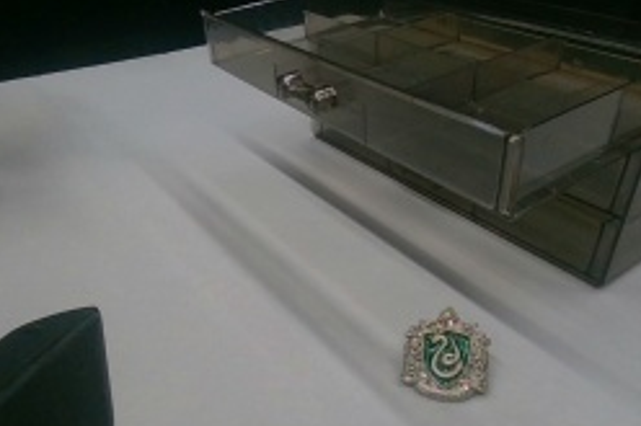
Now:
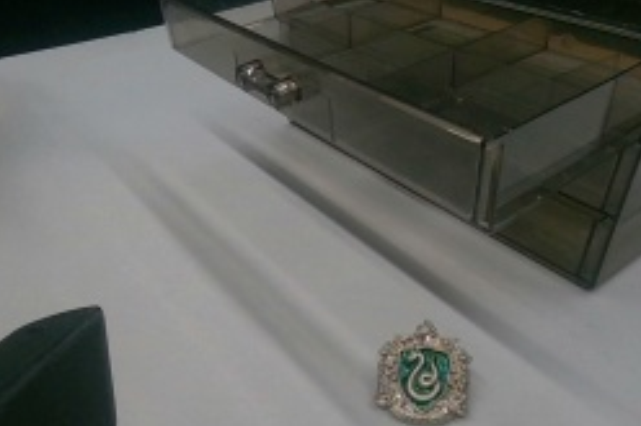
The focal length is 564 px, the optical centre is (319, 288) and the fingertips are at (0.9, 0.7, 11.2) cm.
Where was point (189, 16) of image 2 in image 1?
[232, 33]
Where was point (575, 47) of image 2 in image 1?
[582, 71]
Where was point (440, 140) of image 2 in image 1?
[463, 141]
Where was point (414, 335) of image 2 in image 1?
[437, 320]
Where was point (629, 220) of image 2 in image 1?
[635, 221]
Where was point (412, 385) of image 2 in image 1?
[436, 365]
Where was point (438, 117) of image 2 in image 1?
[465, 115]
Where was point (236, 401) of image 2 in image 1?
[271, 377]
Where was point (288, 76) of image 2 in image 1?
[325, 85]
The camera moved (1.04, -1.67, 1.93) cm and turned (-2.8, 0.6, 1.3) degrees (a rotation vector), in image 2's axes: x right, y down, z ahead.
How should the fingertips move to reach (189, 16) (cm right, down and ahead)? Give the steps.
Same point in image 1: (232, 33)
Lens distortion: small
With the camera's turn undone = (232, 33) rotated by (2.8, -0.6, -1.3) degrees = (218, 1)
Disparity in x = 218 - 189 = 29 px
Pixels from centre = 218 - 319 = -101 px
Depth = (focal length · move right - pixels from centre · move ahead) / disparity = (564 · 1.04 - (-101) · 1.93) / 29 = (586.56 - (-194.93)) / 29 = 781.49 / 29 = 26.9 cm
Right of the camera = (x - centre x) · depth / focal length = (189 - 319) · 26.9 / 564 = -6.2 cm
Down from the camera = (y - centre y) · depth / focal length = (16 - 288) · 26.9 / 564 = -13.0 cm
Offset = (right, down, depth) - fingertips = (-6.2, -13.0, 26.9) - (0.9, 0.7, 11.2) = (-7.1, -13.7, 15.7) cm
Would the fingertips close on that exact spot? no
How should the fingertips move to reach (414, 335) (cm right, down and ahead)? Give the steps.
Same point in image 1: (437, 320)
Lens distortion: small
With the camera's turn undone = (437, 320) rotated by (2.8, -0.6, -1.3) degrees = (431, 290)
Disparity in y = 290 - 335 = -45 px
Pixels from centre = 290 - 288 = 2 px
Depth = (focal length · move down - pixels from centre · move ahead) / disparity = (564 · (-1.67) - 2 · 1.93) / (-45) = (-941.88 - 3.86) / (-45) = -945.74 / (-45) = 21.0 cm
Right of the camera = (x - centre x) · depth / focal length = (414 - 319) · 21.0 / 564 = 3.5 cm
Down from the camera = (y - centre y) · depth / focal length = (335 - 288) · 21.0 / 564 = 1.8 cm
Offset = (right, down, depth) - fingertips = (3.5, 1.8, 21.0) - (0.9, 0.7, 11.2) = (2.6, 1.1, 9.8) cm
Would the fingertips close on that exact spot? no
